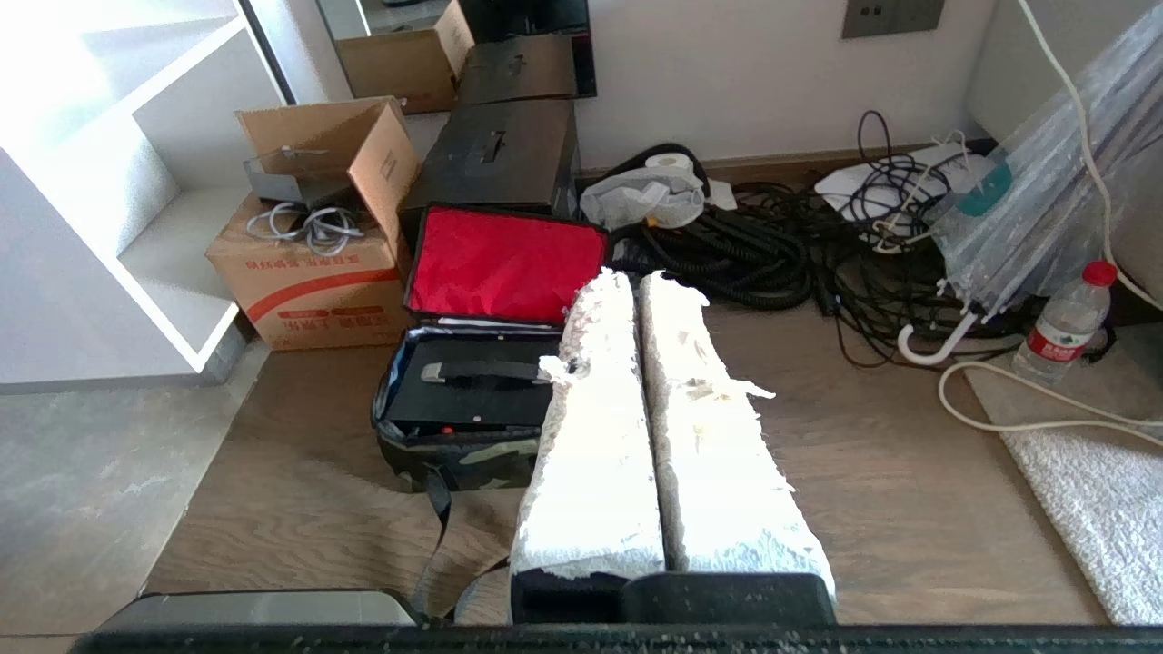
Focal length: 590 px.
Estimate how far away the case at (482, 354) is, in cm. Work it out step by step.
Real size ≈ 41.8 cm
Edge pixels: (447, 486), (520, 213)
Size in the image = √((520 - 447)² + (486 - 213)²) = 283 px
Distance from the camera = focal length × real size / size in the image = 590 × 41.8 / 283 = 87.1 cm
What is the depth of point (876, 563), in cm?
71.6
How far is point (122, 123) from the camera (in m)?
1.158
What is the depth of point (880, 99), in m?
1.199
